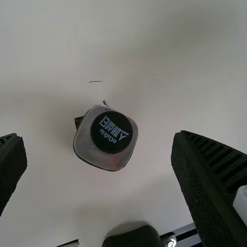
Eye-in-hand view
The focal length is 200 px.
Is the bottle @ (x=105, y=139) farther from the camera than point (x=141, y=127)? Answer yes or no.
no
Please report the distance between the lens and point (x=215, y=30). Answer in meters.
~0.411m
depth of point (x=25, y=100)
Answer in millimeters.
~322mm
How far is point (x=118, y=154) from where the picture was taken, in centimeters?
~18.3cm
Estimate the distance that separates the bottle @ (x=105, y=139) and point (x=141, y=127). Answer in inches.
~7.2in
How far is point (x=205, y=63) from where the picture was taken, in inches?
~15.5in
